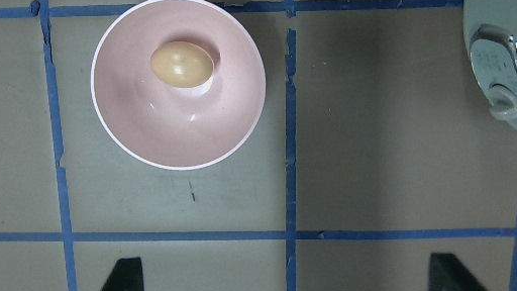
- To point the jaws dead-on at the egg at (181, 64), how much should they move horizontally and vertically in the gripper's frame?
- 0.071 metres left, 0.062 metres up
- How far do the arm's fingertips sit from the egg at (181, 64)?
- 0.282 metres
